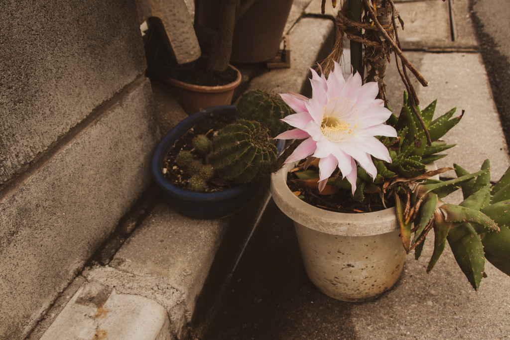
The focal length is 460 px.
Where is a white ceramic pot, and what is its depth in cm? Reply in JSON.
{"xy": [343, 245], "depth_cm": 59.7}
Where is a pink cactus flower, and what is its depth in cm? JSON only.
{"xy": [339, 125], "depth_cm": 49.2}
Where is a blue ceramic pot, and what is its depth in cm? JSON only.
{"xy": [199, 198], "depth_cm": 64.3}
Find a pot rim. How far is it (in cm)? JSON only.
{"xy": [328, 216], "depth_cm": 55.9}
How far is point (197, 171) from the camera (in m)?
0.686
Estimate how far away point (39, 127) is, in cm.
53.4
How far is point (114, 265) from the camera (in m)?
0.620
